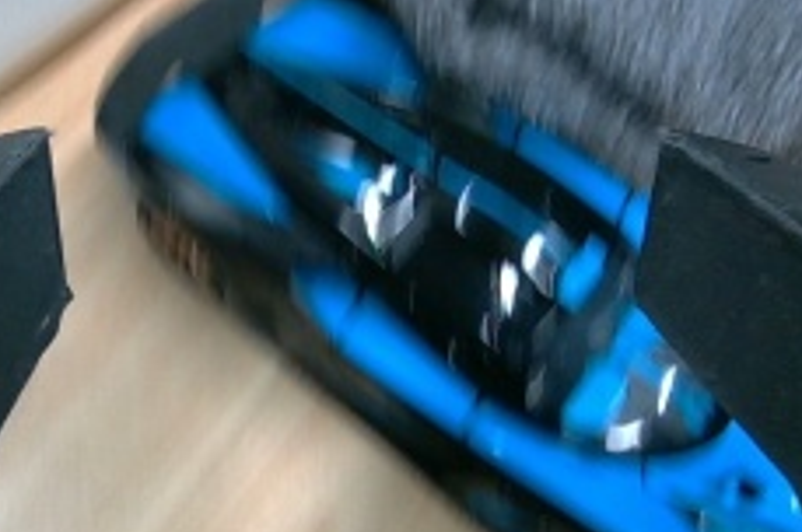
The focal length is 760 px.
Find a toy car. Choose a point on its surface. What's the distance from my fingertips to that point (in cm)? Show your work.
Where the fingertips would meet: pixel (366, 236), depth: about 11.2 cm
Toy car: pixel (415, 236), depth: about 13.5 cm
Ahead = object depth - fingertip depth = 13.5 - 11.2 = 2.3 cm
Right of the fingertips: about 1.1 cm
Down from the fingertips: about 0.1 cm
Total distance = sqrt(ahead^2 + right^2 + down^2) = sqrt(2.3^2 + 1.1^2 + 0.1^2) = 2.6 cm
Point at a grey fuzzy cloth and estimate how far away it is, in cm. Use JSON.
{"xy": [681, 12], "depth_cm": 15.5}
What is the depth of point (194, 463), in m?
0.131
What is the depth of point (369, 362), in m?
0.123
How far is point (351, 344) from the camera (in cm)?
12.5
